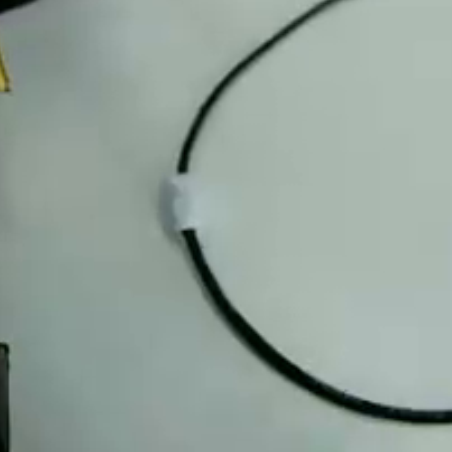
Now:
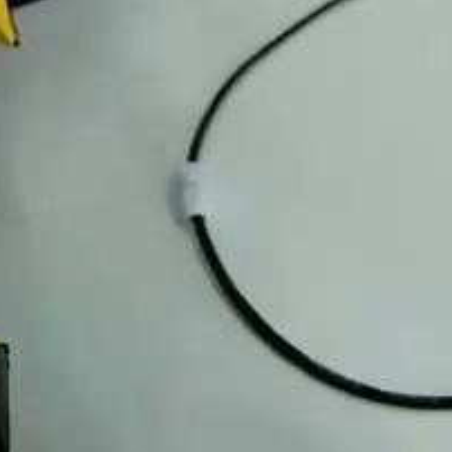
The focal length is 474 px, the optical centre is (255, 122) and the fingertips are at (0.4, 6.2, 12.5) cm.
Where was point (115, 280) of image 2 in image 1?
[104, 295]
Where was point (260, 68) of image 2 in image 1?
[250, 73]
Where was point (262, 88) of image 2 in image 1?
[252, 94]
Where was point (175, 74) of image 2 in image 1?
[163, 83]
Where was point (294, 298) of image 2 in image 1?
[290, 312]
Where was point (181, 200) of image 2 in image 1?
[171, 212]
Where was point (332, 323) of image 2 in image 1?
[329, 336]
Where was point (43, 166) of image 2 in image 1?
[29, 177]
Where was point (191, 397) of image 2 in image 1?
[186, 415]
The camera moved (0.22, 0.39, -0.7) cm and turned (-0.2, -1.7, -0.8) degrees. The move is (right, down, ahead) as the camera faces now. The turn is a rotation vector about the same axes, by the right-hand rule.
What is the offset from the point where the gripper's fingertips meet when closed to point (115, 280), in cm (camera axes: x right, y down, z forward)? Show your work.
Same point in image 1: (104, 295)
Lens distortion: too large to triangulate
Depth by eye ≈ 23.5 cm
Right of the camera ≈ -7.5 cm
Down from the camera ≈ 8.5 cm
From the fingertips = (right, down, depth) − fingertips = (-7.5, 8.5, 23.5) − (0.4, 6.2, 12.5) = (-7.9, 2.3, 11.0) cm
Is that point where the fingertips would close? no
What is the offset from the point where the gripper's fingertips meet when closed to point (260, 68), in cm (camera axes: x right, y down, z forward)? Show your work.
Same point in image 1: (250, 73)
Lens distortion: small
Corrected for the turn = (250, 73) rotated by (0.2, 1.7, 0.8) degrees = (265, 71)
Disparity in x = 265 − 260 = 5 px, too small to triangulate
Depth by eye ≈ 35.7 cm
Right of the camera = (x − centre x) × depth / focal length = (260 − 255) × 35.7 / 474 = 0.4 cm
Down from the camera = (y − centre y) × depth / focal length = (68 − 122) × 35.7 / 474 = -4.1 cm
From the fingertips = (right, down, depth) − fingertips = (0.4, -4.1, 35.7) − (0.4, 6.2, 12.5) = (0.0, -10.3, 23.2) cm
Is that point where the fingertips would close? no
